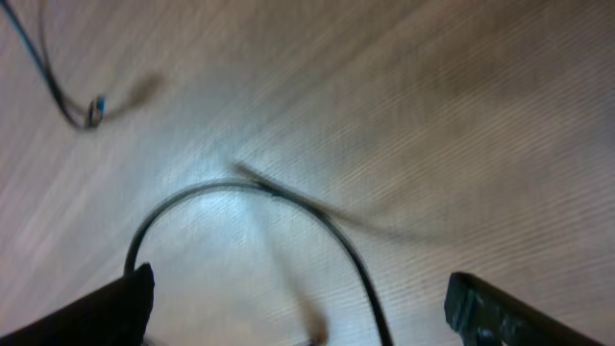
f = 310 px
i need the depth for the surface at (510, 40)
(Unit: millimetres) Leave out the unit.
Answer:
138
quick q: the surface at (85, 202) farther from cam than the surface at (443, 242)? True or false?
Answer:
true
Measure the surface at (585, 320) to the surface at (171, 199), straight line. (Unit: millimetres) Leave out the unit.
Answer:
267
